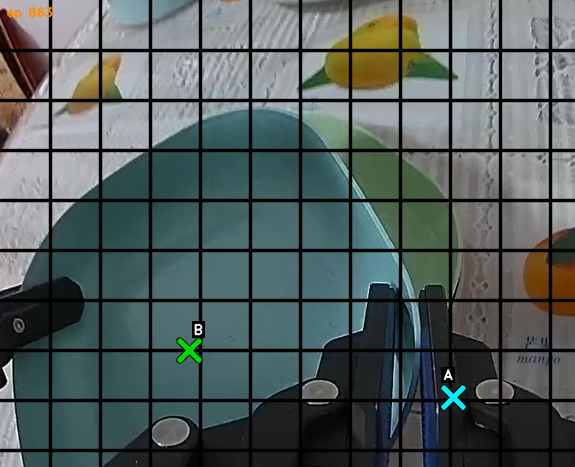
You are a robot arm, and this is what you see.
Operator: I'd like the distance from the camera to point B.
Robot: 16.4 centimetres
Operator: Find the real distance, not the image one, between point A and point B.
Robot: 10.9 centimetres
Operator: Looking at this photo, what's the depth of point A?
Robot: 7.6 centimetres
